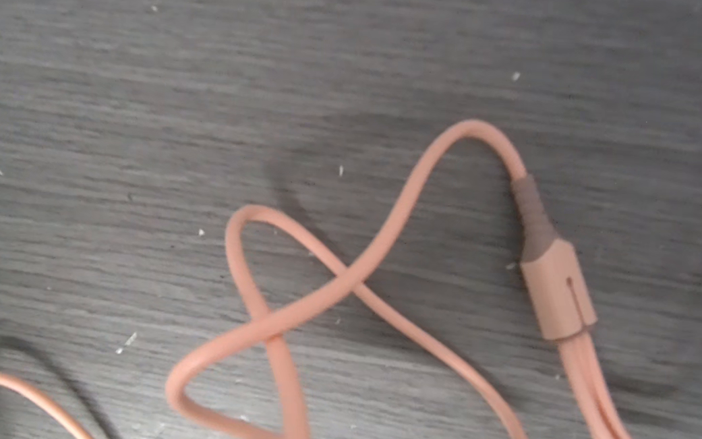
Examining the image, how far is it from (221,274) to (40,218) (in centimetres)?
5.9

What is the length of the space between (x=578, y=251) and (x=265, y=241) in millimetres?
87

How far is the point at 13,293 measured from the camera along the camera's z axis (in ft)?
0.427

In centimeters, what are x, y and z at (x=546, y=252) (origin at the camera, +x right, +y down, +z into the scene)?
(4.9, 0.9, 12.3)

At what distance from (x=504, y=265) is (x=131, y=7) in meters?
0.124

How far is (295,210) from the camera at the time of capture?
0.431 ft

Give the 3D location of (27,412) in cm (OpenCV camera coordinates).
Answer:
(-10.8, 5.9, 13.1)

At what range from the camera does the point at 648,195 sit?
133 mm

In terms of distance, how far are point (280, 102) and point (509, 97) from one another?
0.061 metres

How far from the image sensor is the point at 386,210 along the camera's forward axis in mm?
132

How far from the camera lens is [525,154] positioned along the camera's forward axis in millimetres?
132

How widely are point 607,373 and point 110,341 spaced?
14.8 cm

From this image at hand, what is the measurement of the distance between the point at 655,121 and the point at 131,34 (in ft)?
0.464

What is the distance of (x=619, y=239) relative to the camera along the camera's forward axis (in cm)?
13.3

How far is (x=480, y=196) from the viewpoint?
0.434 feet

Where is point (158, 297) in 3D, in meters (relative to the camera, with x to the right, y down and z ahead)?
(-0.060, 0.022, 0.131)

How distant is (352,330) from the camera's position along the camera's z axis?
13.2cm

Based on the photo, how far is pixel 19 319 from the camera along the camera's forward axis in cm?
13.0
